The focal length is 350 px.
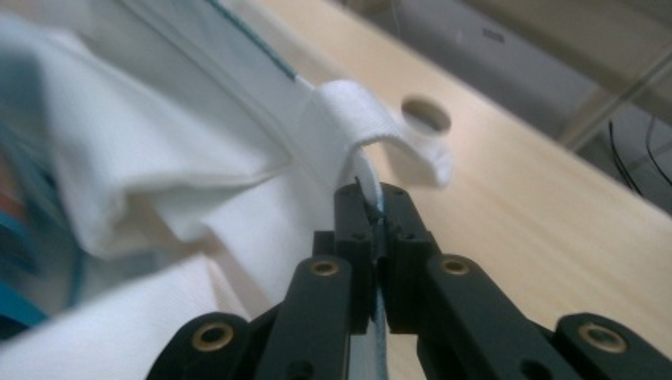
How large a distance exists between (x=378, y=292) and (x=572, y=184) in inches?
12.96

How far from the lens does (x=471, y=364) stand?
0.05 m

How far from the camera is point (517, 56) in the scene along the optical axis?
5.744 feet

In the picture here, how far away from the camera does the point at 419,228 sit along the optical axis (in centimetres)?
8.2

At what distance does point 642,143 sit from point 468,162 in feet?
5.26

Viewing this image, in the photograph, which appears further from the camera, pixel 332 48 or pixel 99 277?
pixel 332 48

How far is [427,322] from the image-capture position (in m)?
0.07

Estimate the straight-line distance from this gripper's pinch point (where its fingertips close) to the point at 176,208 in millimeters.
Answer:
141

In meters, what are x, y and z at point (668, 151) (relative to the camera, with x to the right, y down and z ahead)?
(1.328, -0.154, 1.368)

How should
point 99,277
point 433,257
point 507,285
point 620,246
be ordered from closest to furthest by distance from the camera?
1. point 433,257
2. point 99,277
3. point 507,285
4. point 620,246

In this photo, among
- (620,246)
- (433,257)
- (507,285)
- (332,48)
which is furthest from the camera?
(332,48)

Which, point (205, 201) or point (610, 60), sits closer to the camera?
point (205, 201)

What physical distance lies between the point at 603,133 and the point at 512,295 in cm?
161.5

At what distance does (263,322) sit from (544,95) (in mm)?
2053

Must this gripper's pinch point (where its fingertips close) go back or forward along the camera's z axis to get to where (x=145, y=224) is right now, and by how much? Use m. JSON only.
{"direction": "forward", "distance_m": 0.097}

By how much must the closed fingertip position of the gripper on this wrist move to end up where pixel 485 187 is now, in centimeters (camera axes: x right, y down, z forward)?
(12.1, -0.8, 18.5)

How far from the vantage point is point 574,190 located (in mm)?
323

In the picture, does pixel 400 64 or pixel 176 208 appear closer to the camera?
pixel 176 208

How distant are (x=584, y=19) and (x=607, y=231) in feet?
4.25

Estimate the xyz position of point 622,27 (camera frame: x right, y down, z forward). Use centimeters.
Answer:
(97.5, -55.2, 116.5)

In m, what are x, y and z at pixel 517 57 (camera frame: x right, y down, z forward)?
(0.932, -0.676, 1.753)

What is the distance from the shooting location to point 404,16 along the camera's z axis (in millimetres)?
1904

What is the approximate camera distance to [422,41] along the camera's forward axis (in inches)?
73.97

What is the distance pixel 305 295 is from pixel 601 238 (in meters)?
0.33

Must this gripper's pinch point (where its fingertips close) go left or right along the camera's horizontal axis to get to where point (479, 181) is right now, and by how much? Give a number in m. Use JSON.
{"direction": "right", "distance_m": 0.117}

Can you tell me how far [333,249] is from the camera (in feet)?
0.28

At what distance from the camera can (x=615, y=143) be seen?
58.06 inches
